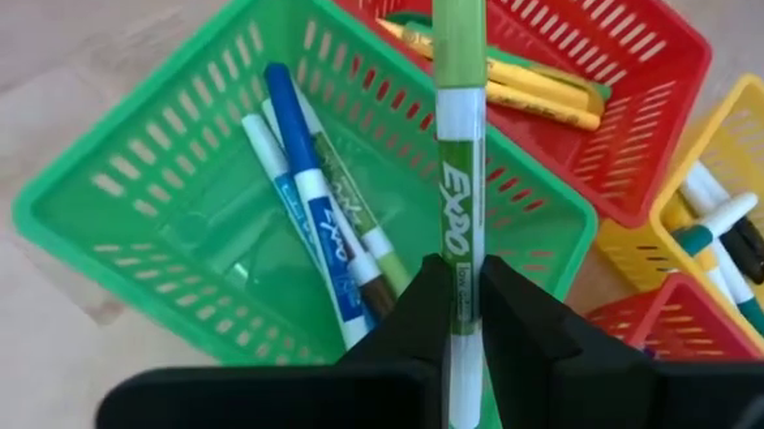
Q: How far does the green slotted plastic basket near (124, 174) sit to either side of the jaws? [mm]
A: 101 mm left.
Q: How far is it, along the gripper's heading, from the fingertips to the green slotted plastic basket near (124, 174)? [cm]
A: 2.6 cm.
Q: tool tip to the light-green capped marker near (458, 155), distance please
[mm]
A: 35 mm.
